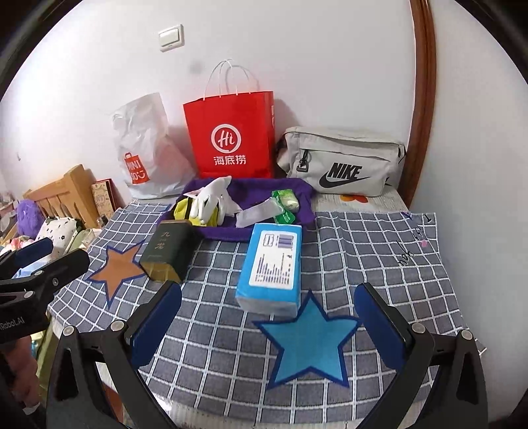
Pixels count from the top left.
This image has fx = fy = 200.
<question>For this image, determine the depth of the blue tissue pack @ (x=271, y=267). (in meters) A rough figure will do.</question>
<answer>0.30 m.</answer>
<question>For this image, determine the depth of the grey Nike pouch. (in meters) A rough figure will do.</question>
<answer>0.49 m.</answer>
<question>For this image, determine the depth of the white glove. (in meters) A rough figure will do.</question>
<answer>0.44 m.</answer>
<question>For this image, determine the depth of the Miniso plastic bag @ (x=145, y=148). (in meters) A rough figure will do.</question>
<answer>0.45 m.</answer>
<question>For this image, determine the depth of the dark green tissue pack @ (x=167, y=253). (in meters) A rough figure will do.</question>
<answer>0.33 m.</answer>
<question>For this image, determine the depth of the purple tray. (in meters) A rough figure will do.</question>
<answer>0.52 m.</answer>
